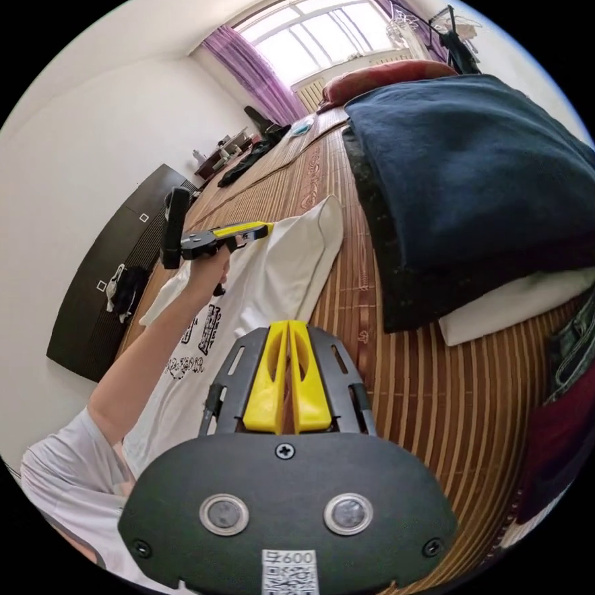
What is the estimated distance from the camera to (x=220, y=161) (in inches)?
64.69

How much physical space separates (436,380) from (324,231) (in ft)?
0.725

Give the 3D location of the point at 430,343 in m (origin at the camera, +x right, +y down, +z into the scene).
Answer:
(0.118, 0.040, 0.142)

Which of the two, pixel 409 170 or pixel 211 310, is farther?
pixel 211 310

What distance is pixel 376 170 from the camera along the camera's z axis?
138 millimetres

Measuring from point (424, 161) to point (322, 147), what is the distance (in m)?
0.455

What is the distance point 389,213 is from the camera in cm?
14.0

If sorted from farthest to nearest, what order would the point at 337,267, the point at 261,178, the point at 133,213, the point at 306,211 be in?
the point at 133,213, the point at 261,178, the point at 306,211, the point at 337,267

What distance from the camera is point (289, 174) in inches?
18.13

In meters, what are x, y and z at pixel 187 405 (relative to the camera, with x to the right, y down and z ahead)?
(-0.214, 0.212, 0.297)

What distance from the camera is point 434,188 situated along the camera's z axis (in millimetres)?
92

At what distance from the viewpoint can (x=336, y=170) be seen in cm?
32.8

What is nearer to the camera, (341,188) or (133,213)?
(341,188)

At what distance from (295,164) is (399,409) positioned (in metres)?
0.594

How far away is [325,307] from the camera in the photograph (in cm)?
21.0

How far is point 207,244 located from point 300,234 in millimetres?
139

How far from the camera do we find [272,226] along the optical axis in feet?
1.114

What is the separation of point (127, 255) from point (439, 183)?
75.10 inches

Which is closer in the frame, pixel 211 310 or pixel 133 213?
pixel 211 310

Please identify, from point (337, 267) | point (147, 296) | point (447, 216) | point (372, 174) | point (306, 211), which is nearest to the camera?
point (447, 216)

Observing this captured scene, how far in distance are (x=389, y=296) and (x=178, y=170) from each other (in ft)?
8.242

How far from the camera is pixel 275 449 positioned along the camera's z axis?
0.042 meters

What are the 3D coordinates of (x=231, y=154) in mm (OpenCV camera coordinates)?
(-736, -1627, 1727)
